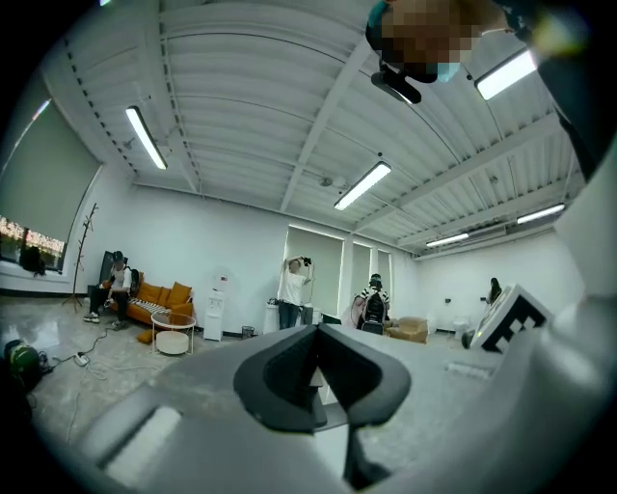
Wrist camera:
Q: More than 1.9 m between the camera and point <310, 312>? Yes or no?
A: Yes
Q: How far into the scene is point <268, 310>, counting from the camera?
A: 2.13 m
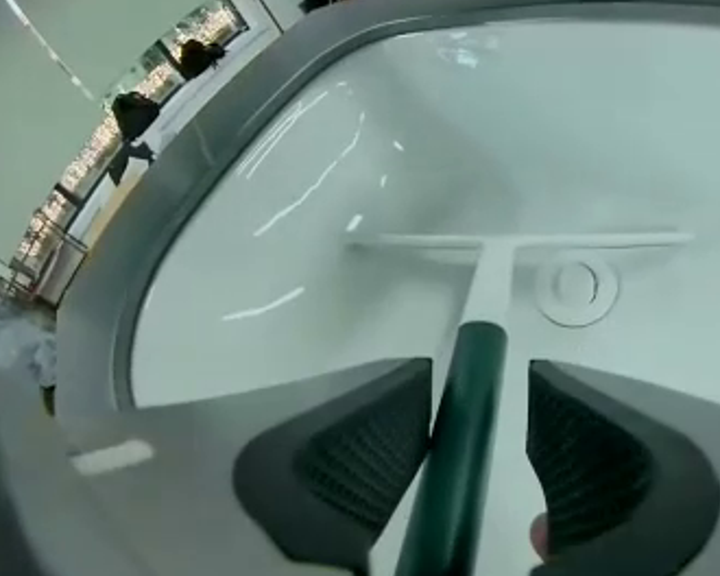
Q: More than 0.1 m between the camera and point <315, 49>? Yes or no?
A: Yes
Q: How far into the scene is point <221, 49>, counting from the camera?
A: 2.74 m
